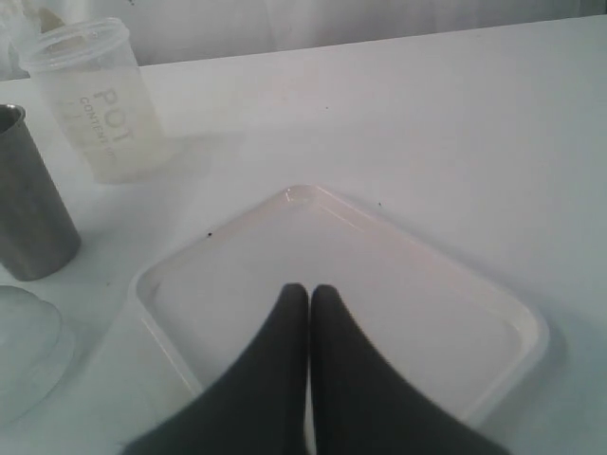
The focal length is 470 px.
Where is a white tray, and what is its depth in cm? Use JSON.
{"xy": [456, 336], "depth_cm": 28.5}
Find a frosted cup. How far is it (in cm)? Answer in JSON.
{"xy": [82, 66], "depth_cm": 41.9}
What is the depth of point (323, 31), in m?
0.756
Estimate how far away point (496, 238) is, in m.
0.346
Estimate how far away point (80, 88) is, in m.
0.426
